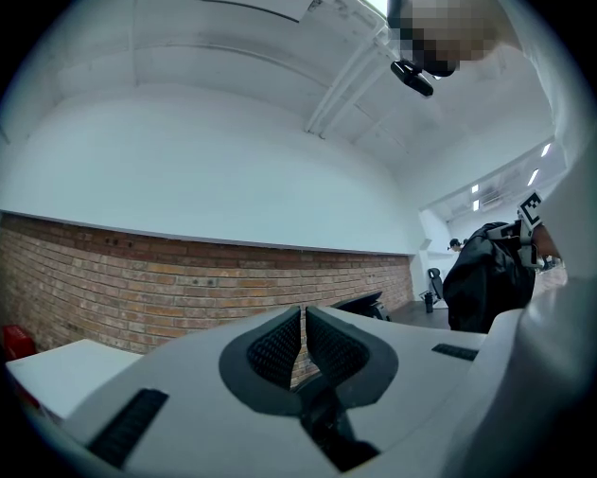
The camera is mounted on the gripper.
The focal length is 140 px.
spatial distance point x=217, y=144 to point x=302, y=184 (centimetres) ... 72.7
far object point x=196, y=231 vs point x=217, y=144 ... point x=217, y=144
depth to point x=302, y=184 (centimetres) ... 111.0
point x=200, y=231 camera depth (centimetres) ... 68.2
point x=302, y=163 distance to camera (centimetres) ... 119.1
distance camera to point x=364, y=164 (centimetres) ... 180.2
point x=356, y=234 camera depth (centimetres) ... 124.7
